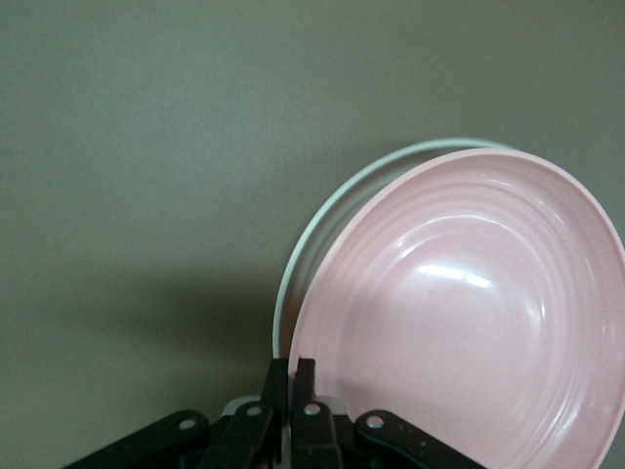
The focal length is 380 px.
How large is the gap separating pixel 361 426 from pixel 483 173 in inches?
4.40

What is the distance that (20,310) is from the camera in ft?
0.595

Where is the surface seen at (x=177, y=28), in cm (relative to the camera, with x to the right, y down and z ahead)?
(-6.9, -10.5, 18.8)

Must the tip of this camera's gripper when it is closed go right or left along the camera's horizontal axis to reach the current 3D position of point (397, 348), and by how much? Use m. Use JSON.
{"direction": "right", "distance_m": 0.049}

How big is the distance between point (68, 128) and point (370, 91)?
0.506 feet

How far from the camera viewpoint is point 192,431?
0.351ft

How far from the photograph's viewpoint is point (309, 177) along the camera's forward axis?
20.4 centimetres

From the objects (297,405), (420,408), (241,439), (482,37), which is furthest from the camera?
(482,37)

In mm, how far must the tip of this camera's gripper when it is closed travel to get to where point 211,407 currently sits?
65

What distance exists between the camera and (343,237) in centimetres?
14.8

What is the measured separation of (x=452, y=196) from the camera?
0.164 metres

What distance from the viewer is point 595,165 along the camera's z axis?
237 millimetres

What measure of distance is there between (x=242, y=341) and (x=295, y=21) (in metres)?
0.172

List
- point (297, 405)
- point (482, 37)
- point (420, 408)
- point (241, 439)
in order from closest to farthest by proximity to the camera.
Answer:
point (241, 439) < point (297, 405) < point (420, 408) < point (482, 37)

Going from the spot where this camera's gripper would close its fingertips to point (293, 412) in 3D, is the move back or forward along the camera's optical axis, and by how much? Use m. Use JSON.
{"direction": "back", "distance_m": 0.047}

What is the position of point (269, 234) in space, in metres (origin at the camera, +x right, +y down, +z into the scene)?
(-0.025, -0.002, 0.202)

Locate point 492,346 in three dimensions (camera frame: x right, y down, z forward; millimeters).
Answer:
(89, 54, 189)

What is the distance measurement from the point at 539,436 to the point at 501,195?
12.9 cm

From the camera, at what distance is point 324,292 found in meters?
0.155

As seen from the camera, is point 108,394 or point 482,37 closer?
point 108,394

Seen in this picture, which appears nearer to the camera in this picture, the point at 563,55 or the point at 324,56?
the point at 324,56

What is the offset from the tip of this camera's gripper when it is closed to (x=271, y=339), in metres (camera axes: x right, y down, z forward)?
(-0.013, -0.008, 0.041)

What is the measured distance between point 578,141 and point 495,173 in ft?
0.394

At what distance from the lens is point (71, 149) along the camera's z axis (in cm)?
18.2

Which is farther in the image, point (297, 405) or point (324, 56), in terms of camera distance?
point (324, 56)

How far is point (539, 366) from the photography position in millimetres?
194

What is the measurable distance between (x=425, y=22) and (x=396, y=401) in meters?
0.202
